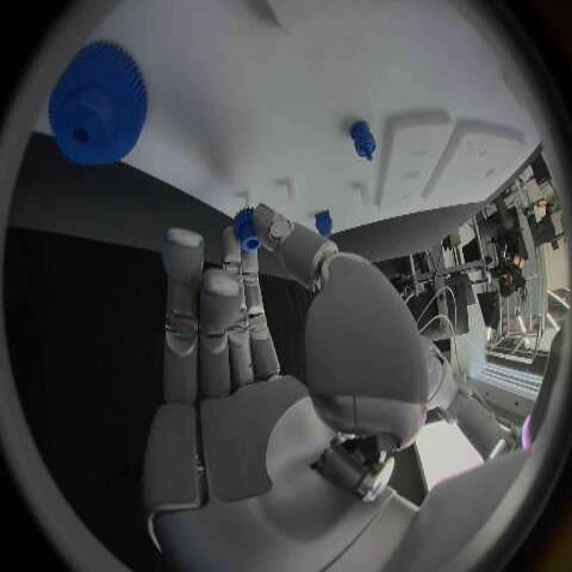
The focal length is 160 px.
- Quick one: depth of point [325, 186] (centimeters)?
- 13.9 centimeters
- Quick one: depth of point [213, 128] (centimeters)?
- 7.2 centimeters
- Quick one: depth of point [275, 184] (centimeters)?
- 13.0 centimeters
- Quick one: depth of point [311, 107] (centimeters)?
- 6.9 centimeters
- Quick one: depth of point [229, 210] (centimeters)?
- 15.5 centimeters
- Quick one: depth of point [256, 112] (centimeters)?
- 6.9 centimeters
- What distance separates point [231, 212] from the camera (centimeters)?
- 16.0 centimeters
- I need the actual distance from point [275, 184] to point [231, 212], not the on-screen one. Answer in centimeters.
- 5.7 centimeters
